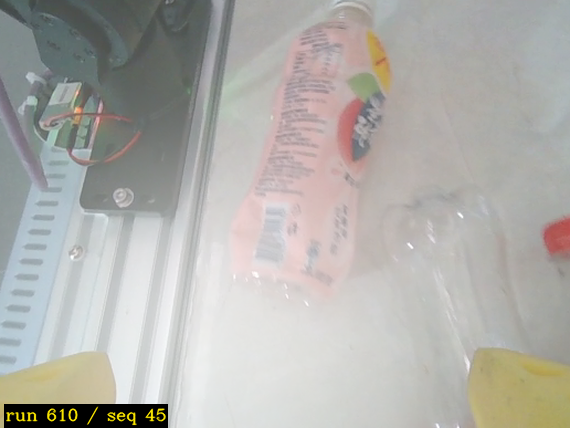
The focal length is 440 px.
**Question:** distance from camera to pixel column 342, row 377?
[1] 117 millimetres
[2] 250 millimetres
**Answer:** [2] 250 millimetres

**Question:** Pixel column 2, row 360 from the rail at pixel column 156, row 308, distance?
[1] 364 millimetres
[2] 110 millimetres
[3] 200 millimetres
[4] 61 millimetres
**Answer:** [2] 110 millimetres

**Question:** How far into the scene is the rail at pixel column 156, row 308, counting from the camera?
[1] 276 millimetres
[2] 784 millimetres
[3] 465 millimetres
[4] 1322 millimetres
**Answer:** [1] 276 millimetres

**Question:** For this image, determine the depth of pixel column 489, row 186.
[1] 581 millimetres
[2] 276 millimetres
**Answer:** [2] 276 millimetres

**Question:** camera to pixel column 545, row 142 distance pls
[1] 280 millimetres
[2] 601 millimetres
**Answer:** [1] 280 millimetres

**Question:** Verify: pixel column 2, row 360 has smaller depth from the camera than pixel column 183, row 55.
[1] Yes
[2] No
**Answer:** [1] Yes

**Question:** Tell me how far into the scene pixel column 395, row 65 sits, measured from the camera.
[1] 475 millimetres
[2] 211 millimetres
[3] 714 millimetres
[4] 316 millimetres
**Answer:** [4] 316 millimetres

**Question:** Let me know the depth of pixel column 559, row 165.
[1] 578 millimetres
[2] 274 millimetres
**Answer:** [2] 274 millimetres

